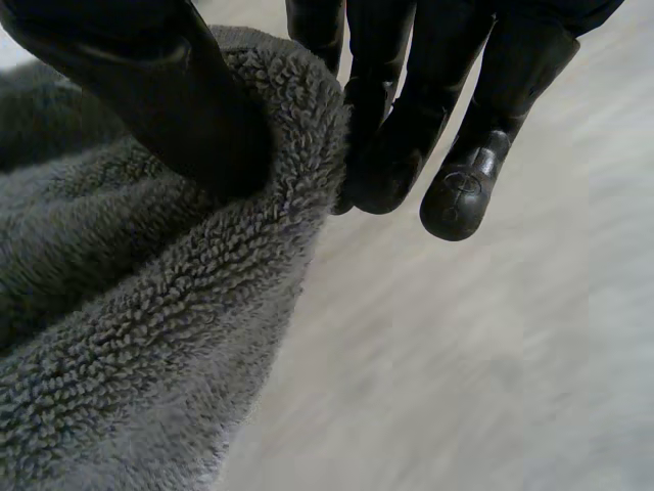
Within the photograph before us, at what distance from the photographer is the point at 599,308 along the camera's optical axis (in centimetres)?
55.4

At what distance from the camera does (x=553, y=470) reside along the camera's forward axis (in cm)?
51.0

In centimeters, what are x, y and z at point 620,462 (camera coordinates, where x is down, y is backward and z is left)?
(27.8, -50.3, -37.5)

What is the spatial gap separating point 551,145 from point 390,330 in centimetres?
38.3

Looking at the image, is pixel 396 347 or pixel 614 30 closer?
pixel 396 347

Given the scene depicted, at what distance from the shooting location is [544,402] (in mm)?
532

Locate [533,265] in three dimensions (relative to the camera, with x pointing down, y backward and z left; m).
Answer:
(0.034, -0.581, -0.305)

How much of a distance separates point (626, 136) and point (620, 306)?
26.5 centimetres

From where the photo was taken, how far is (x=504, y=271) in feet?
1.914

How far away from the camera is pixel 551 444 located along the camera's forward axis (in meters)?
0.518

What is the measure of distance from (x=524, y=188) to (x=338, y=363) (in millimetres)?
384

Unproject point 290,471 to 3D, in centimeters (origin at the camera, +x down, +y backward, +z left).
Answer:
(31.5, -55.0, 4.5)

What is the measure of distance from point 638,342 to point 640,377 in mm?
46

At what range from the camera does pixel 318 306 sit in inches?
23.80

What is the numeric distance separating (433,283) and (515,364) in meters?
0.153

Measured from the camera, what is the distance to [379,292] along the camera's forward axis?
59.8 cm

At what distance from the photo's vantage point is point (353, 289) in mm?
604

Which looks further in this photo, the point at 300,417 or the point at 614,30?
the point at 614,30

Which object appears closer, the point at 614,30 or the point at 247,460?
the point at 247,460

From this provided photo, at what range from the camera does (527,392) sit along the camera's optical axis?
53.8cm

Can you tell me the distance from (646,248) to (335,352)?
467 mm
